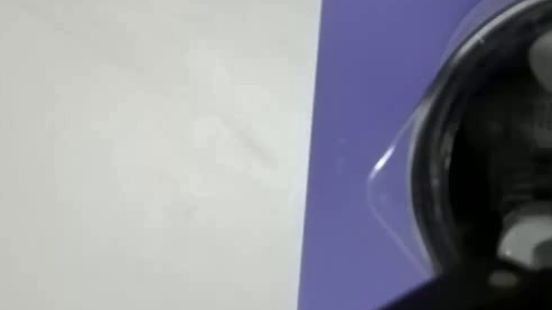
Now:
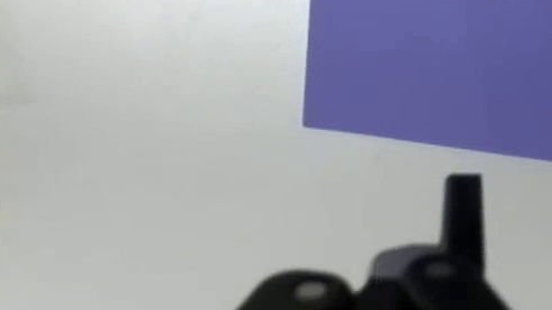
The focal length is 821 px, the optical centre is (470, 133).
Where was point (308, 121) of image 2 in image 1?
out of view
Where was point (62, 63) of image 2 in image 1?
out of view
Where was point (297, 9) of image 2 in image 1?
out of view
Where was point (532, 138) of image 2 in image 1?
out of view
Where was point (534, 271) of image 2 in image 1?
out of view
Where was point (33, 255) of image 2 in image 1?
out of view
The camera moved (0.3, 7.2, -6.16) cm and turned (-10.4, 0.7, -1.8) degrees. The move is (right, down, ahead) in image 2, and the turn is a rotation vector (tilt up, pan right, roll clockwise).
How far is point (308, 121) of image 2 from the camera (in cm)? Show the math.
Match in image 1: out of view, so can't triangulate
Depth by eye ~ 38.0 cm
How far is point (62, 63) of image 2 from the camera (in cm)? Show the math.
Match in image 1: out of view, so can't triangulate
Depth by eye ~ 37.2 cm
